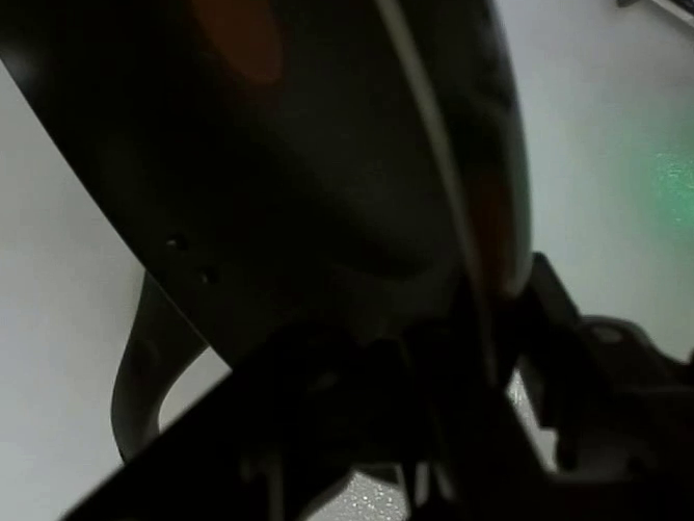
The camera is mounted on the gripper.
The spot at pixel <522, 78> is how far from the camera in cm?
54

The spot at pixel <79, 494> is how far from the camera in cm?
57

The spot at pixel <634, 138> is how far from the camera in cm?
55

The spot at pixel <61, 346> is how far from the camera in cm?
55

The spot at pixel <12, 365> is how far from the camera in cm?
55

